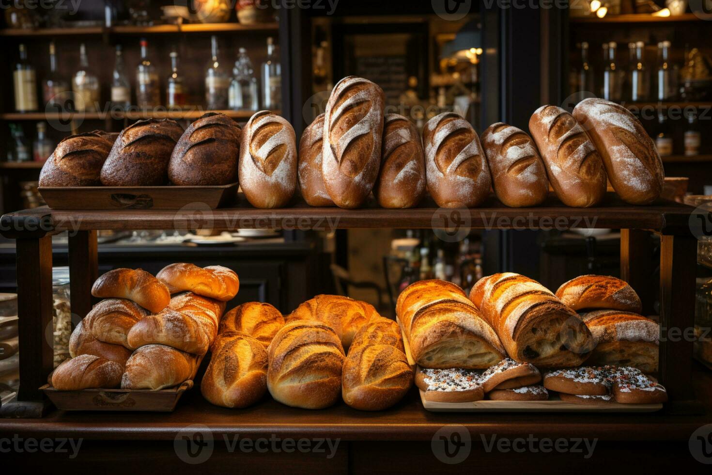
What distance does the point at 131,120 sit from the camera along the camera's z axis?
12.4 ft

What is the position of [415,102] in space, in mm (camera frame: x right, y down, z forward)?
(504, -1137, 5082)

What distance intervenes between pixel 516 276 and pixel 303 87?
220 cm

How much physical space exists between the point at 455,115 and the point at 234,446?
0.88m

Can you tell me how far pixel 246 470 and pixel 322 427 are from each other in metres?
0.18

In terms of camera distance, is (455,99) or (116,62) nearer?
(116,62)

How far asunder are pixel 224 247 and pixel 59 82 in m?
1.57

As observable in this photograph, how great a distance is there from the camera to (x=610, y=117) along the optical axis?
1317mm

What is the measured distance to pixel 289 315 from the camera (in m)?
1.61

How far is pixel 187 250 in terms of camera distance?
10.5 ft

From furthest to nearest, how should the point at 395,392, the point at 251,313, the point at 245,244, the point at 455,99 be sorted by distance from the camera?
1. the point at 455,99
2. the point at 245,244
3. the point at 251,313
4. the point at 395,392

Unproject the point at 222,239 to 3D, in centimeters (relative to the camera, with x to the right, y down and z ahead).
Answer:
(-74, 1, 335)

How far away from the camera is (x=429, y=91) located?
5105 mm

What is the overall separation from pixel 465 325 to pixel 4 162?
347 centimetres

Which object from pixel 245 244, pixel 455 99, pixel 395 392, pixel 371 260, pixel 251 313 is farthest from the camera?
pixel 371 260

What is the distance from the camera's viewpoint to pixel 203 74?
379 cm

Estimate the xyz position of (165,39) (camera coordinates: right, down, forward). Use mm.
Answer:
(-1177, -1222, 3730)

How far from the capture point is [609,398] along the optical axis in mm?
1232

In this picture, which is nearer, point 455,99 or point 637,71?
point 637,71

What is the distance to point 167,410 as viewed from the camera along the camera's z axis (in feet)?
4.04

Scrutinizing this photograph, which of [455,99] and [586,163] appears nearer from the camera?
[586,163]

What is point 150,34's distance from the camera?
3674 millimetres

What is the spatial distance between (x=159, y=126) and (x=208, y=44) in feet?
8.63
